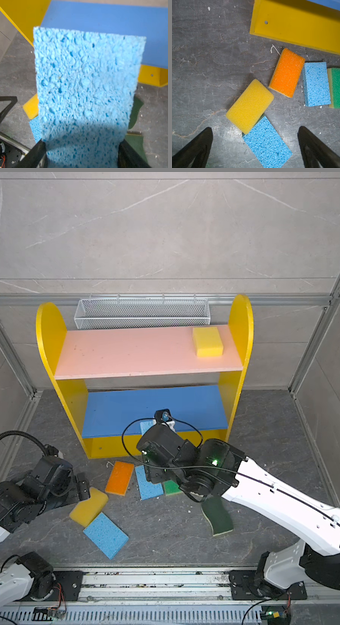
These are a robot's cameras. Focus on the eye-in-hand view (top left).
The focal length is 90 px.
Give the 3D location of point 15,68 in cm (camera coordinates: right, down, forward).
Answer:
(-35.7, -7.7, 48.9)

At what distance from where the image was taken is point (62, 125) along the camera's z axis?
7.5cm

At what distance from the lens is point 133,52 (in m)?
0.06

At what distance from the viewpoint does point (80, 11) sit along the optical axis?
0.35 metres

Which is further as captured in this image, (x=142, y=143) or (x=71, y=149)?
(x=142, y=143)

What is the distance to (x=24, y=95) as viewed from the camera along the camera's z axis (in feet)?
1.44

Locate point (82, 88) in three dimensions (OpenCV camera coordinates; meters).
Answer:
(-0.002, 0.003, 0.068)

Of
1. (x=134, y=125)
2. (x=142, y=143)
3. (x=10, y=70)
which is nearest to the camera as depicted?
(x=142, y=143)

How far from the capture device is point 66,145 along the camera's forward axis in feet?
0.26

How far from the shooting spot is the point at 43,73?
65 mm

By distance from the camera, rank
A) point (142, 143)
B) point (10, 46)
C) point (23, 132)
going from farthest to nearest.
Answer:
point (10, 46)
point (23, 132)
point (142, 143)

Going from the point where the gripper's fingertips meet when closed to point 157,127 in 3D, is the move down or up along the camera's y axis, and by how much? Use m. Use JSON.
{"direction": "down", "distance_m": 0.096}

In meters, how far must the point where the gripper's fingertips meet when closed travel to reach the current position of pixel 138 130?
0.34

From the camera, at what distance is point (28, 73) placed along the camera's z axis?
0.47 metres

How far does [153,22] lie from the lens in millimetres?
300

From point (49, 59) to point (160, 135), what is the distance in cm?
44.3

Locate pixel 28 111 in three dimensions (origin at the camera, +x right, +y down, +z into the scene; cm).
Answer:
(-23.3, 10.6, 38.9)

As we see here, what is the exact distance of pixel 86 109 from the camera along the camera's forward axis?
7.2cm

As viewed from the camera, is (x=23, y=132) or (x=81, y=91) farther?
(x=23, y=132)

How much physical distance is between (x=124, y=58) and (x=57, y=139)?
0.256ft

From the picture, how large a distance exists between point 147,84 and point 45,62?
434mm

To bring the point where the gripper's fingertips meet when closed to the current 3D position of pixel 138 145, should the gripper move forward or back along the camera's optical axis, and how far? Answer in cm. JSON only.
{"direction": "forward", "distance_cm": 22.2}

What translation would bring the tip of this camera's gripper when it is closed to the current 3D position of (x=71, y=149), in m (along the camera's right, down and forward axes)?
(-0.008, 0.001, -0.015)

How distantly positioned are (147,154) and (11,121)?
0.55 metres

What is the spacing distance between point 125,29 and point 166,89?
0.28m

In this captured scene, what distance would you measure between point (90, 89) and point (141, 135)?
1.245 ft

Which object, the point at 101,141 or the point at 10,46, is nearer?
the point at 101,141
